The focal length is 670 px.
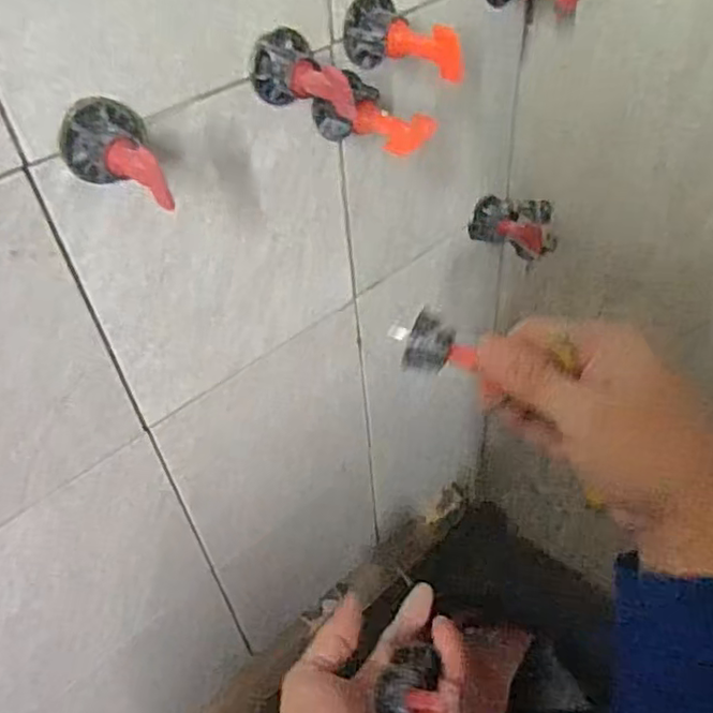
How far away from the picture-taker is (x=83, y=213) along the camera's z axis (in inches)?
11.00

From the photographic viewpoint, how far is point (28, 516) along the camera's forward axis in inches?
12.90

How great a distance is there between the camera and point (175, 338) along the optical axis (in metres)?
0.34

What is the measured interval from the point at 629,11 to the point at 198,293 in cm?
27.7

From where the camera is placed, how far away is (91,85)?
0.848ft

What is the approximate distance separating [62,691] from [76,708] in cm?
2.7

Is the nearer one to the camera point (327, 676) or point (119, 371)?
point (119, 371)

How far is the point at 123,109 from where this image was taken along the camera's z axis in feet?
0.89

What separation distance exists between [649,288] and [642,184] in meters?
0.07

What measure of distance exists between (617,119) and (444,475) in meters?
0.37

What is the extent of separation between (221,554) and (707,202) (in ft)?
1.25

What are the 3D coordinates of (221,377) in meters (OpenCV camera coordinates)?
(-0.076, 0.014, 0.378)

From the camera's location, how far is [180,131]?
0.29m

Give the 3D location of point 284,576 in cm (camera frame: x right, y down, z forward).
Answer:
(-5.9, 18.1, 53.1)

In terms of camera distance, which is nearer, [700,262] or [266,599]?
[700,262]

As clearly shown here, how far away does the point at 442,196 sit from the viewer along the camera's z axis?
442 mm

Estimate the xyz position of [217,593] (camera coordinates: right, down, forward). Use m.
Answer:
(-0.102, 0.176, 0.478)

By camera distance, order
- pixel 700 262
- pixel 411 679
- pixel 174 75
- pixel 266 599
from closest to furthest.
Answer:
pixel 174 75, pixel 411 679, pixel 700 262, pixel 266 599

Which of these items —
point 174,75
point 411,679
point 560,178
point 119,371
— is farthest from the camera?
point 560,178

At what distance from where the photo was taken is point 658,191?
41.7 cm

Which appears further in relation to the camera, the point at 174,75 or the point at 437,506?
the point at 437,506

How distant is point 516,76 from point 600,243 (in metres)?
0.12

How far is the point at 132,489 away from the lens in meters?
0.37
